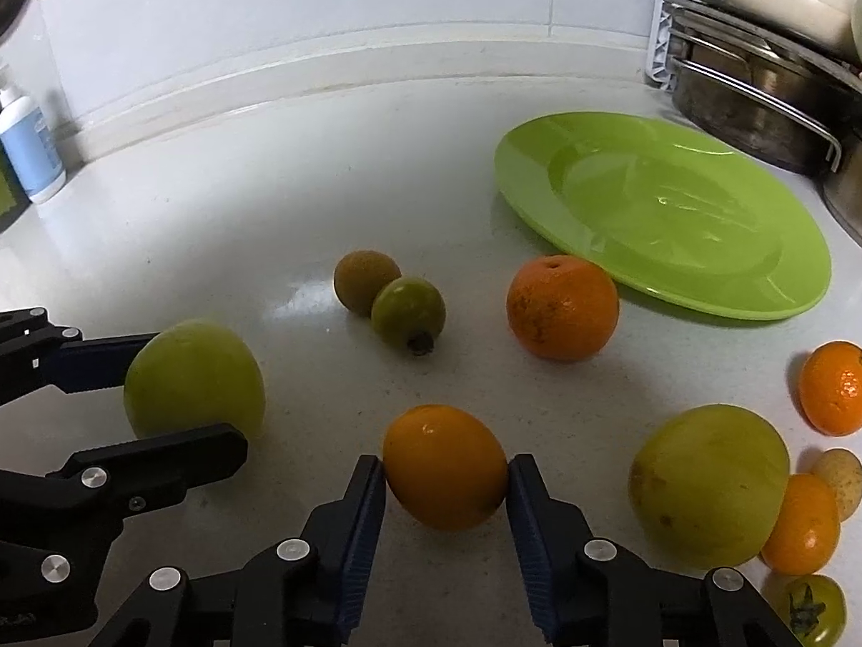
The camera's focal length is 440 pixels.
<question>Pushing the round orange fruit @ <802, 542> over toward the small orange @ <560, 299>: left or right, camera view?
(A) right
(B) left</question>
<answer>(B)</answer>
<question>If you were moving the green plate @ <675, 212> instead, would you move it left or right, as the camera sees it, to put it dead centre?
(A) left
(B) right</question>
<answer>(A)</answer>
<question>If the round orange fruit @ <802, 542> is handed over to where the small orange @ <560, 299> sits, which way does it travel in the image, left or right?
(A) left
(B) right</question>
<answer>(A)</answer>
<question>In pixel coordinates where y counts downward from the top row, which of the round orange fruit @ <802, 542> or the small orange @ <560, 299> has the smaller y value?
(A) the round orange fruit
(B) the small orange</question>
<answer>(B)</answer>
